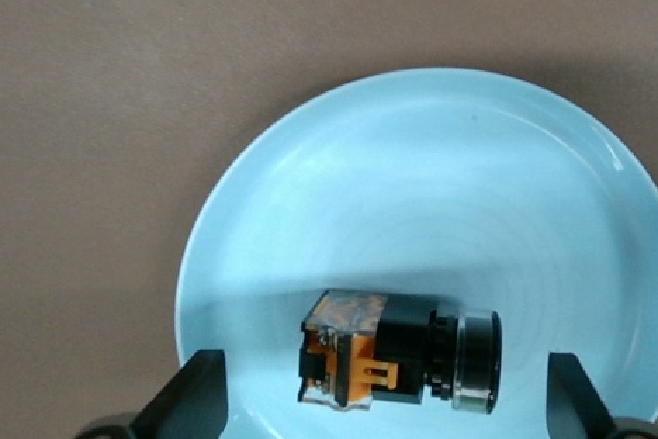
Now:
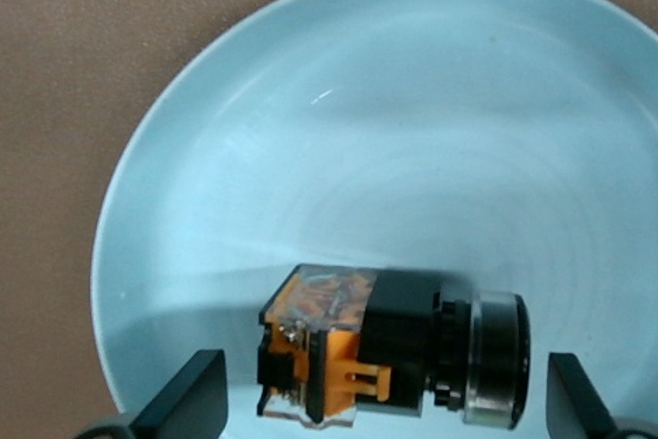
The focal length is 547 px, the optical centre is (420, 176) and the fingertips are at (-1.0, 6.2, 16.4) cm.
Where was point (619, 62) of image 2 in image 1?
[568, 134]
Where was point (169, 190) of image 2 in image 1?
[231, 233]
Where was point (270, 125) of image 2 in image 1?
[308, 183]
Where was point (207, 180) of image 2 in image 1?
[259, 225]
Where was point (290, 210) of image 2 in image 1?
[322, 246]
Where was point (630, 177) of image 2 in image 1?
[583, 221]
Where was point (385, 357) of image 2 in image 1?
[394, 356]
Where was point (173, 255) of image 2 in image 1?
[232, 281]
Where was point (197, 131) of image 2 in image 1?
[253, 189]
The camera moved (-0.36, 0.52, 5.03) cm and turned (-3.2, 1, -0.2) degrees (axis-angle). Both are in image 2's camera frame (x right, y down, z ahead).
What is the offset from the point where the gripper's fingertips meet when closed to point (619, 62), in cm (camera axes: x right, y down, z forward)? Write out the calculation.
Match in image 1: (568, 134)
Lens distortion: small
Corrected for the turn = (568, 134) rotated by (3.2, -1, 0.2) degrees = (559, 104)
Parallax in x = 559 - 619 = -60 px
Pixels from centre = 559 - 420 = 139 px
Depth = (focal length * move right - pixels from centre * move ahead) / parallax = (547 * (-0.36) - 139 * 5.03) / (-60) = (-196.92 - 699.17) / (-60) = -896.09 / (-60) = 14.9 cm
Right of the camera = (x - centre x) * depth / focal length = (619 - 420) * 14.9 / 547 = 5.4 cm
Down from the camera = (y - centre y) * depth / focal length = (62 - 176) * 14.9 / 547 = -3.1 cm
From the fingertips = (right, down, depth) - fingertips = (5.4, -3.1, 14.9) - (-1.0, 6.2, 16.4) = (6.4, -9.3, -1.5) cm
Between the fingers? no
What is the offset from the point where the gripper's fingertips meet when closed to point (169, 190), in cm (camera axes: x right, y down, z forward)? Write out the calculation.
Match in image 1: (231, 233)
Lens distortion: small
Corrected for the turn = (231, 233) rotated by (3.2, -1, 0.2) degrees = (221, 202)
Parallax in x = 221 - 169 = 52 px
Pixels from centre = 221 - 420 = -199 px
Depth = (focal length * move right - pixels from centre * move ahead) / parallax = (547 * (-0.36) - (-199) * 5.03) / 52 = (-196.92 - (-1000.97)) / 52 = 804.05 / 52 = 15.5 cm
Right of the camera = (x - centre x) * depth / focal length = (169 - 420) * 15.5 / 547 = -7.1 cm
Down from the camera = (y - centre y) * depth / focal length = (190 - 176) * 15.5 / 547 = 0.4 cm
From the fingertips = (right, down, depth) - fingertips = (-7.1, 0.4, 15.5) - (-1.0, 6.2, 16.4) = (-6.1, -5.8, -0.9) cm
Between the fingers? no
